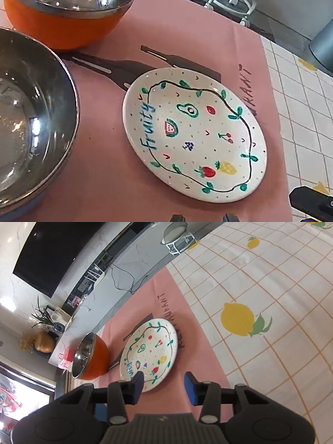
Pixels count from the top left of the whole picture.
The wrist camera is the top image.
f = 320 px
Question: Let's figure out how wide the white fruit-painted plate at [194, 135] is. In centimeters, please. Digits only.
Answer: 15.1

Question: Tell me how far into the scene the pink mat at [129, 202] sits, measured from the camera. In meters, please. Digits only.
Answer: 0.236

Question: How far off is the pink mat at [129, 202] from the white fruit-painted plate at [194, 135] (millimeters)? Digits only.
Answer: 93

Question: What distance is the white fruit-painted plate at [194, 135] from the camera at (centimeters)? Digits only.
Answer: 29.6

